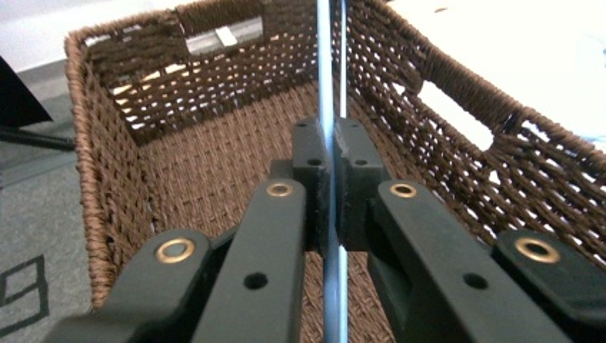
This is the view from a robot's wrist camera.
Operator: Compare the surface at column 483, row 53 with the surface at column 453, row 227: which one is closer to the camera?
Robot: The surface at column 453, row 227
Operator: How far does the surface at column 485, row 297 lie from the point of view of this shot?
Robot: About 2 in
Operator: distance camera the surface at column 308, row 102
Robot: About 14 in
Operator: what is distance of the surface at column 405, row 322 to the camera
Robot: About 3 in
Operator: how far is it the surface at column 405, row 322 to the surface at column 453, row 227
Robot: About 1 in
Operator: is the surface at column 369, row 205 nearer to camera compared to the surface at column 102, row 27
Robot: Yes
